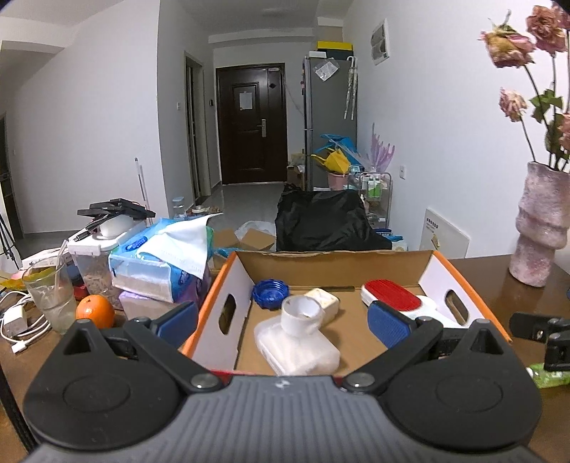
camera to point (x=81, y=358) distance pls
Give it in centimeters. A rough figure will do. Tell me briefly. Along the camera's viewing axis, point (x=81, y=358) is 5 cm out.
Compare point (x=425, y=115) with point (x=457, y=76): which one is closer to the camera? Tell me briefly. Between point (x=425, y=115) and point (x=457, y=76), the lens is nearest to point (x=457, y=76).
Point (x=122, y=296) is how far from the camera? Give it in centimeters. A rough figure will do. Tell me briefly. The estimated depth of point (x=122, y=296) from the camera is 29 cm.
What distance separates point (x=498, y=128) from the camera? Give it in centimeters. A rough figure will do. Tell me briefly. Point (x=498, y=128) is at a depth of 68 cm.
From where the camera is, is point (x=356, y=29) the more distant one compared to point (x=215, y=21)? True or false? false
